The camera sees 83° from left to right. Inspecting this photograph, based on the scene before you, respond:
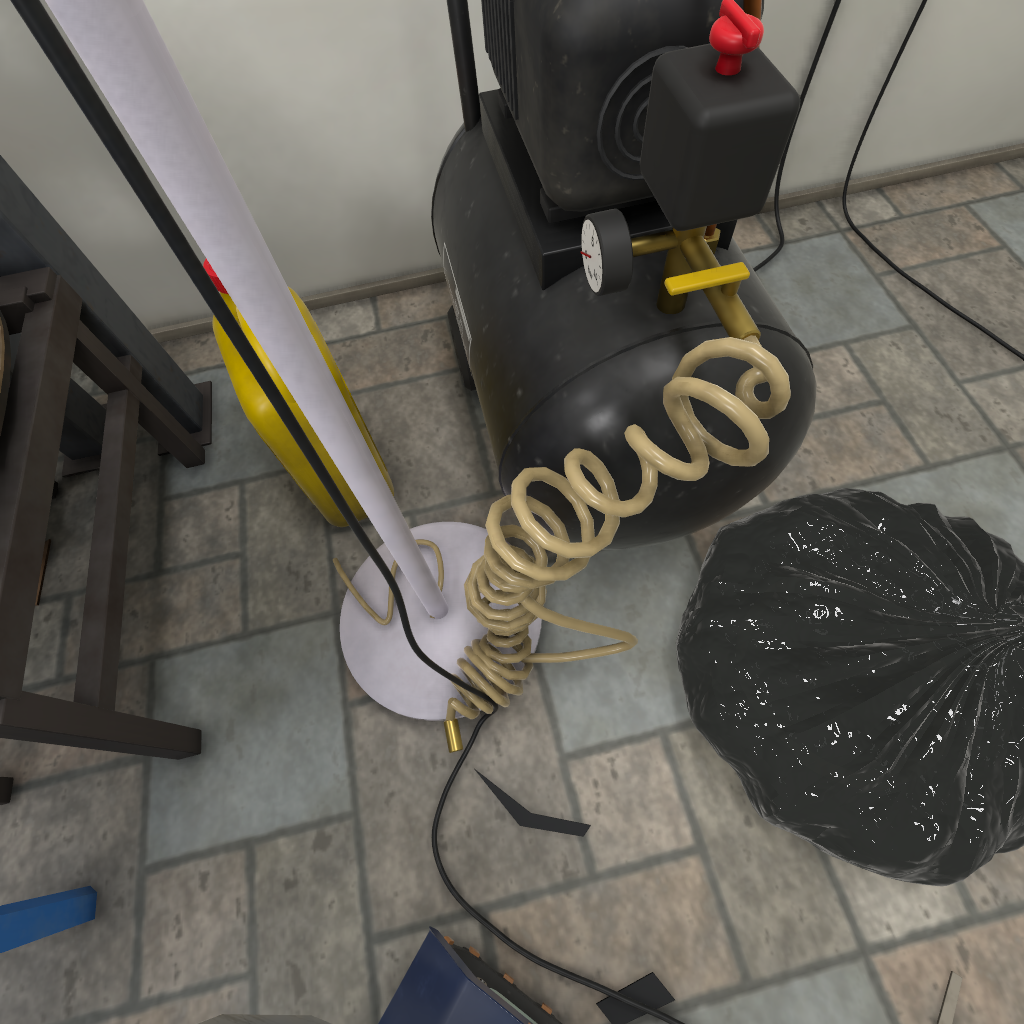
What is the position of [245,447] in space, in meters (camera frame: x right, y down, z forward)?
(-0.402, -0.097, 0.864)

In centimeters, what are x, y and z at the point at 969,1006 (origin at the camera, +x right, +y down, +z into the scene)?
(42.2, 45.6, 52.9)

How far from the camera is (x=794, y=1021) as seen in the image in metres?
0.53

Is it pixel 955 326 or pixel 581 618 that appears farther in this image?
pixel 955 326

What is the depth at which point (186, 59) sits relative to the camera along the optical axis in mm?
664

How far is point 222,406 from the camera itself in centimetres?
90.3

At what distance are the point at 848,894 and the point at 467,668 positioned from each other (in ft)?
1.45

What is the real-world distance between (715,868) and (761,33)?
2.234 feet

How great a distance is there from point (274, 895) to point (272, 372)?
53.6 centimetres

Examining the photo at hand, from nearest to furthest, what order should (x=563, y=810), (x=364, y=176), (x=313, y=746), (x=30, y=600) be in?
(x=30, y=600)
(x=563, y=810)
(x=313, y=746)
(x=364, y=176)

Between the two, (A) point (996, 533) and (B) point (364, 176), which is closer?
(A) point (996, 533)

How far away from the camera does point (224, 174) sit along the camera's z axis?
21.6 cm

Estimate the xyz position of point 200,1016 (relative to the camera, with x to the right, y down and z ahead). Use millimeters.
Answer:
(-303, 491, 558)

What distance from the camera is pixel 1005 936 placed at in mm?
550

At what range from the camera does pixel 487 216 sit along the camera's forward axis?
1.879ft

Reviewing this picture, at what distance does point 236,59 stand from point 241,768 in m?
0.83

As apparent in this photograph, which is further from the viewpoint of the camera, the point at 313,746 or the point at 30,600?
the point at 313,746

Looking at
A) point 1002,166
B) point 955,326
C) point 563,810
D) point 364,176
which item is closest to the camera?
point 563,810

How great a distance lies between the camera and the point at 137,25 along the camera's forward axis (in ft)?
0.56

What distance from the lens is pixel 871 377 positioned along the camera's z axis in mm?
858

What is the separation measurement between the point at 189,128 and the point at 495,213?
0.41 m

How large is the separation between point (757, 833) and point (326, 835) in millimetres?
459

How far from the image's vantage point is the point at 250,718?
0.68 m
